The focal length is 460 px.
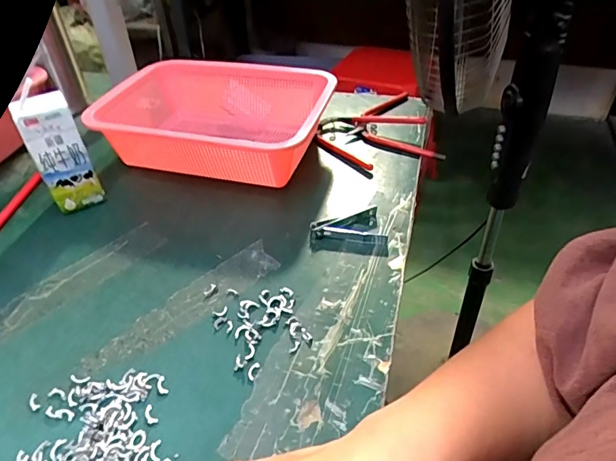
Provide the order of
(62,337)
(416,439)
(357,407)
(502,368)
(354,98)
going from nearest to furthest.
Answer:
(416,439)
(502,368)
(357,407)
(62,337)
(354,98)

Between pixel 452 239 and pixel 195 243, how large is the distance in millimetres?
1273

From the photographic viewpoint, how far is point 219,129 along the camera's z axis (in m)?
0.63

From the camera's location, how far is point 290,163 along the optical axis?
1.595 feet

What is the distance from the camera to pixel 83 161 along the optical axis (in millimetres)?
476

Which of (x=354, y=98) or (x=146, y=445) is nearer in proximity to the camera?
(x=146, y=445)

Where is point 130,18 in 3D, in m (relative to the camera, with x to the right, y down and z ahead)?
(-0.662, -0.791, 1.719)

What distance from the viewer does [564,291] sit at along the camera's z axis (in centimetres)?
28.8

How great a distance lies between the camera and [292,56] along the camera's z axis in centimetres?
210.8

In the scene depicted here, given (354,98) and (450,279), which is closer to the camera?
(354,98)

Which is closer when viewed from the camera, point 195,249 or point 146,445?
point 146,445

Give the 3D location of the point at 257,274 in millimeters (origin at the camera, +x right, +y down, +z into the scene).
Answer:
(-47, 41, 427)

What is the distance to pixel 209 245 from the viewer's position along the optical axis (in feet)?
1.50

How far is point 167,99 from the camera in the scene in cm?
63.5

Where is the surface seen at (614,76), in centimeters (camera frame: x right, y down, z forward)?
(137.2, -68.8, 206.4)

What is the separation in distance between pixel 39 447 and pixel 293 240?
26.1cm

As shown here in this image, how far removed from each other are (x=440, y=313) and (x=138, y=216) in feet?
2.98

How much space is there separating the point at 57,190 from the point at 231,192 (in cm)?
18.0

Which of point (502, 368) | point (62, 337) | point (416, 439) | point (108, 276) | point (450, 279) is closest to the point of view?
point (416, 439)

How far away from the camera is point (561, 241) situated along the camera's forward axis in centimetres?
159.3

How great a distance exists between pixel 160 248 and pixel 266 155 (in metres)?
0.14

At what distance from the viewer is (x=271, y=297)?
0.40 m

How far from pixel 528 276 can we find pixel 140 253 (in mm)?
1323
